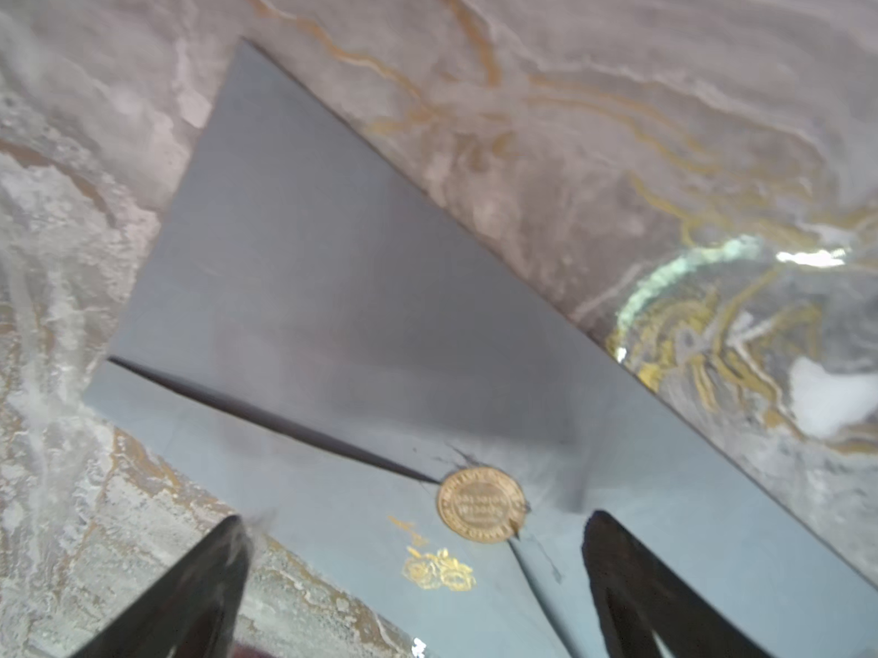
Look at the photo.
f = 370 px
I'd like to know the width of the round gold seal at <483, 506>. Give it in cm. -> 3
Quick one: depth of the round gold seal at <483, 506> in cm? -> 11
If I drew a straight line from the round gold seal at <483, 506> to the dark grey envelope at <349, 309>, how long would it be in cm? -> 7
